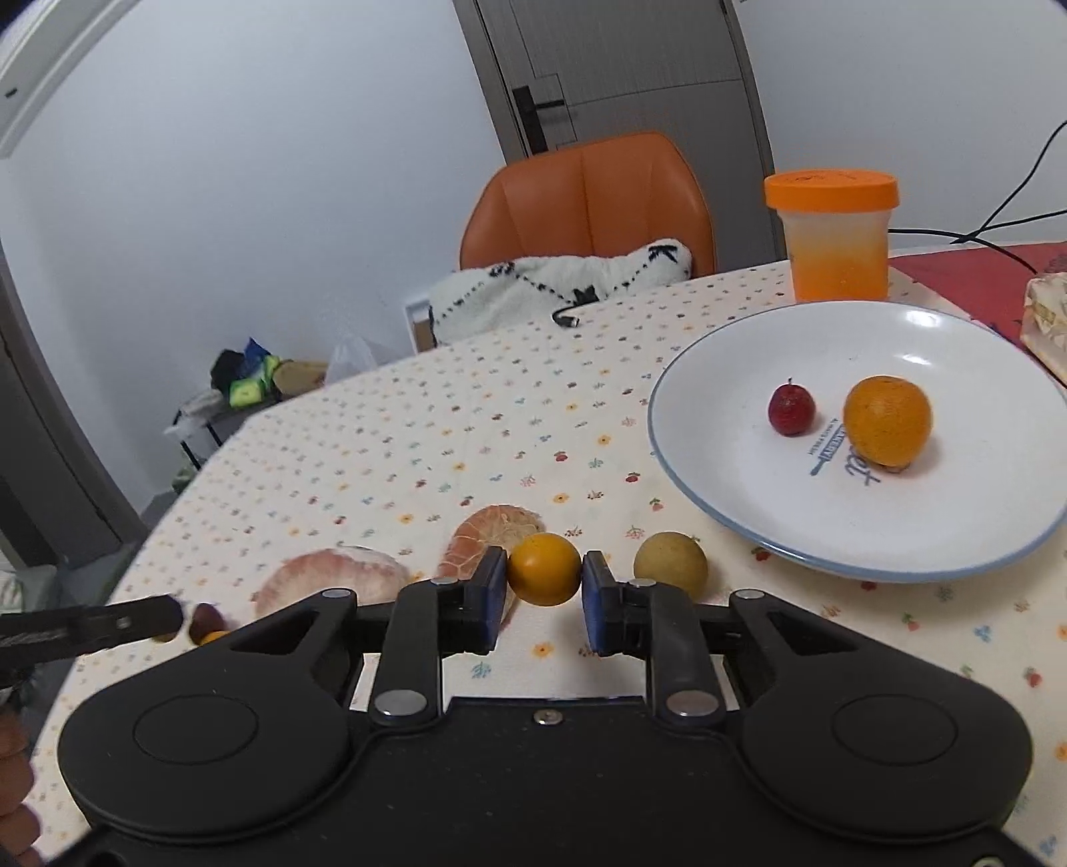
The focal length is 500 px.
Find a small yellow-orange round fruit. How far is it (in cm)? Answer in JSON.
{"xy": [542, 564], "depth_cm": 12.7}
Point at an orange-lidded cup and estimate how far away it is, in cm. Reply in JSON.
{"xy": [835, 212], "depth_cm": 25.1}
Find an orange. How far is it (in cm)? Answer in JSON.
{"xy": [887, 411], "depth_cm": 16.7}
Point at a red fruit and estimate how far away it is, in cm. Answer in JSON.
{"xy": [791, 411], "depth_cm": 21.2}
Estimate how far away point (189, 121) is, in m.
1.178
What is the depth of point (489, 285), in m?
0.790
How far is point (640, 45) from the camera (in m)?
1.172
